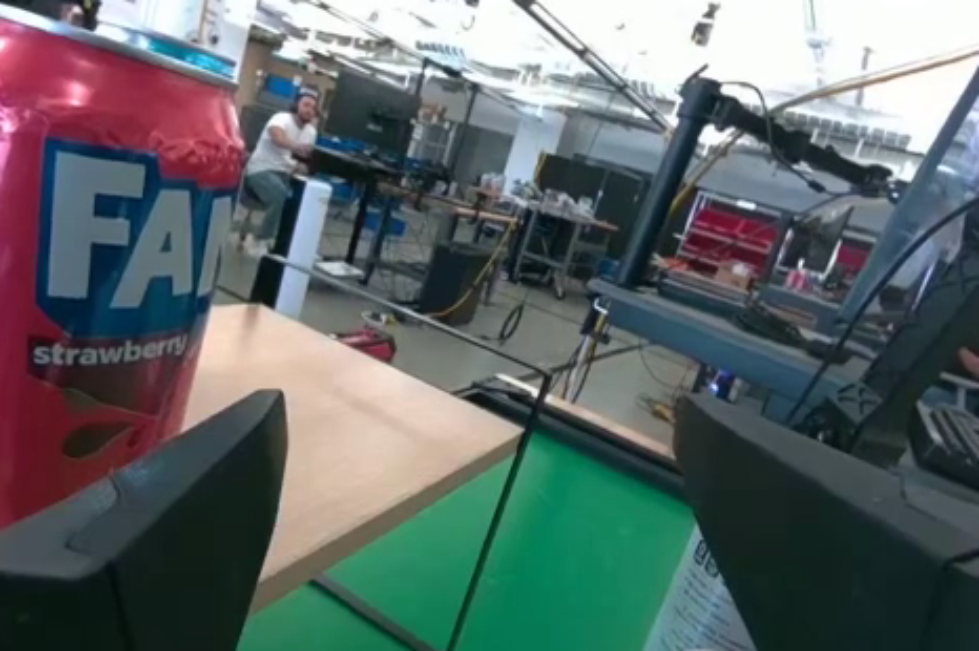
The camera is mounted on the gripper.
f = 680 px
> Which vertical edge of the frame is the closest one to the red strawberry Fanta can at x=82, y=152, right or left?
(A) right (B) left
(B)
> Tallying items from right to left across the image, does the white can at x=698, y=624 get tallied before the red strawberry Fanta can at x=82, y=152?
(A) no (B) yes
(B)
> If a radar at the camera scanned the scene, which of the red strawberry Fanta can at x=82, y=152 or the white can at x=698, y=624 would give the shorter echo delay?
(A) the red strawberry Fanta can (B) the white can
(A)
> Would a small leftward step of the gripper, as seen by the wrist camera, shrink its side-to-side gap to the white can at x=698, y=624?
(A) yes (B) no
(B)
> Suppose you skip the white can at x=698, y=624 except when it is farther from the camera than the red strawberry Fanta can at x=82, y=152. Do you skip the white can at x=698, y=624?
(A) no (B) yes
(A)
